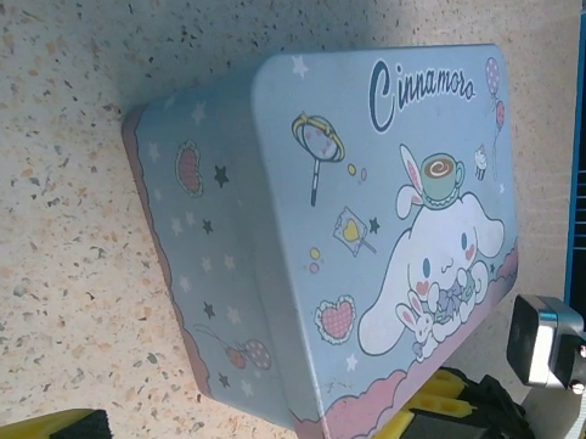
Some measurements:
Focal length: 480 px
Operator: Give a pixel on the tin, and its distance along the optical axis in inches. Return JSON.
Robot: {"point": [345, 215], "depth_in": 5.8}
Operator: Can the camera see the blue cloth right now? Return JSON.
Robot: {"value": false}
